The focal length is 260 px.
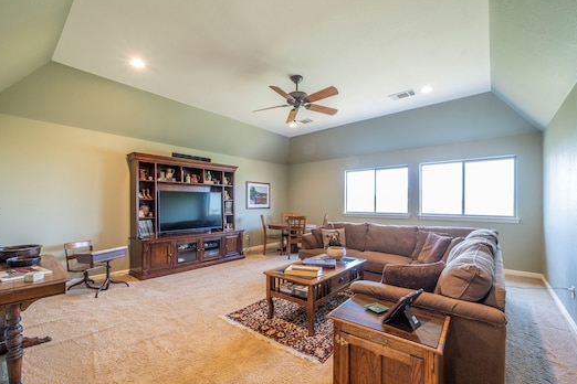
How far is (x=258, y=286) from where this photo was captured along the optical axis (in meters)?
3.91

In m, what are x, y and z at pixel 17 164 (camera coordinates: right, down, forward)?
(-3.83, -0.37, 3.72)

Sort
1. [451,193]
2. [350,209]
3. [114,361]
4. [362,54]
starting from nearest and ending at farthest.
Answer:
[114,361], [362,54], [451,193], [350,209]

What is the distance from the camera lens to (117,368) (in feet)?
6.55

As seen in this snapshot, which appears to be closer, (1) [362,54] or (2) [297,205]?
(1) [362,54]

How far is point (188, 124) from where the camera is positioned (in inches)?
204

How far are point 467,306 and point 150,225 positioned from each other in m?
4.87

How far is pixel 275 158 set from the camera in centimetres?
757

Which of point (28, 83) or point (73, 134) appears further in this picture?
point (73, 134)

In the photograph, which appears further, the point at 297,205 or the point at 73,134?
the point at 297,205

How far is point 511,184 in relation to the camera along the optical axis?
4721mm

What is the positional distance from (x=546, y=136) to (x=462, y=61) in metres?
2.20

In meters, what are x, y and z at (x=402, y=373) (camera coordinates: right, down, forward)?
(0.57, 0.91, 1.22)

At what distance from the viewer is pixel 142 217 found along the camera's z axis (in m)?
4.67

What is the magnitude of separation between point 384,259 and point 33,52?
4.92 metres

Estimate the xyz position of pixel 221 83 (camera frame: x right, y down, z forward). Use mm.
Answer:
(-995, -1616, 3946)

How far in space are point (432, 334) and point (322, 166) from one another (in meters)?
6.25

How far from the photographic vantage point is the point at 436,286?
1733 mm

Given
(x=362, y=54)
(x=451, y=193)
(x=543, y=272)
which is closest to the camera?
(x=362, y=54)

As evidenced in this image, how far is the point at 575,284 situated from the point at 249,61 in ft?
14.4

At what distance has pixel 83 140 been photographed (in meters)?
4.29

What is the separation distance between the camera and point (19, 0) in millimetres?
2000

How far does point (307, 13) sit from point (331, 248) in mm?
2605
